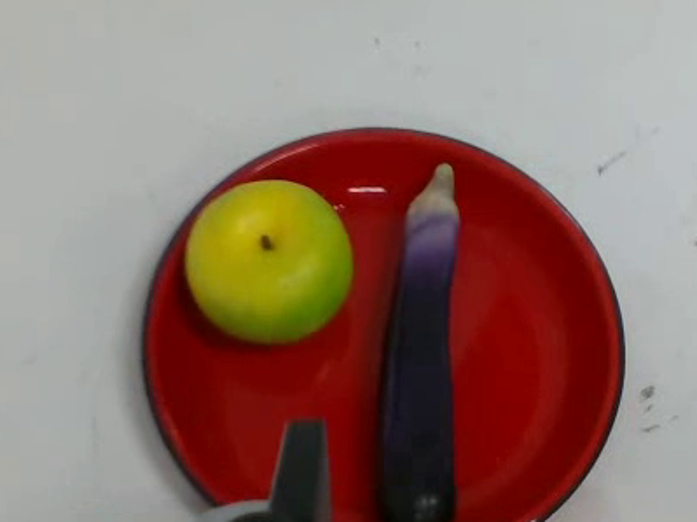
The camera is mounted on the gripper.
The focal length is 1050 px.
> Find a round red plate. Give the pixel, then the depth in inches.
(544, 337), 22 in
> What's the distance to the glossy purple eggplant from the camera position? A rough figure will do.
Around 20 in.
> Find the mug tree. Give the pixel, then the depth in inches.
No mug tree in view, so I can't say.
